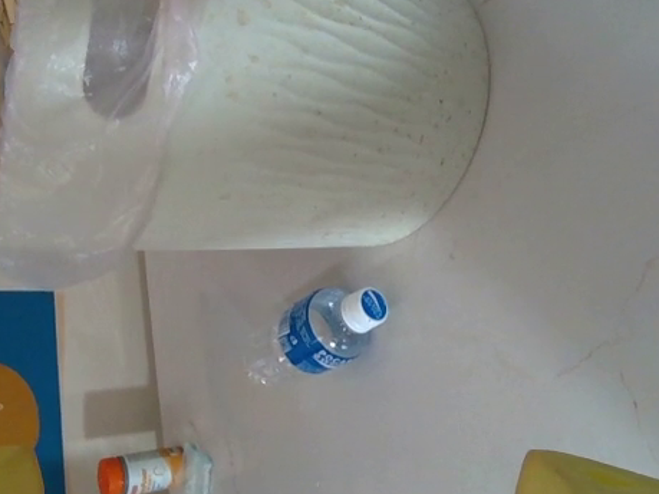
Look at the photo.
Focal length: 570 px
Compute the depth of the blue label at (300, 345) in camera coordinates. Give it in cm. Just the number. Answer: 45.3
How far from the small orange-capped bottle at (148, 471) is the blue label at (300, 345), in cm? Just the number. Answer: 38.3
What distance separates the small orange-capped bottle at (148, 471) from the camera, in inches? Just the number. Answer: 28.6
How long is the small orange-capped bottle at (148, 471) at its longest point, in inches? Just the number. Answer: 4.3
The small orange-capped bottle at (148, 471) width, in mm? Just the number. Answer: 52
